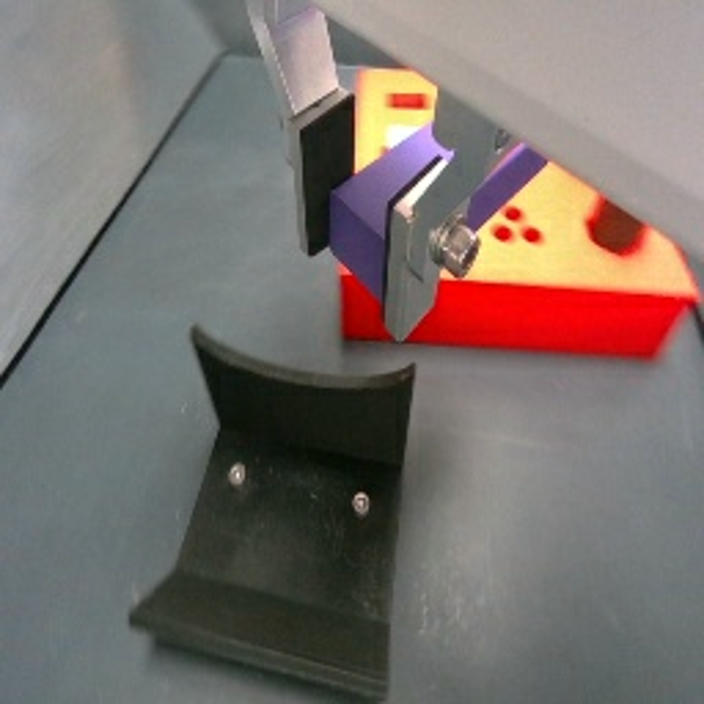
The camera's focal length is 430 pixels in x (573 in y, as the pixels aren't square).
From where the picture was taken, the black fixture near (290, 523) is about 247 mm away.
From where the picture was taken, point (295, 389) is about 238 mm away.
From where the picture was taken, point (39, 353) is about 322 mm away.
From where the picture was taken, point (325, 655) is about 191 mm away.
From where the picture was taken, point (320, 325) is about 330 mm away.
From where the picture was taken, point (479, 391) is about 297 mm away.
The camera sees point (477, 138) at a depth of 102 mm.
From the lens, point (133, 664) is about 219 mm away.
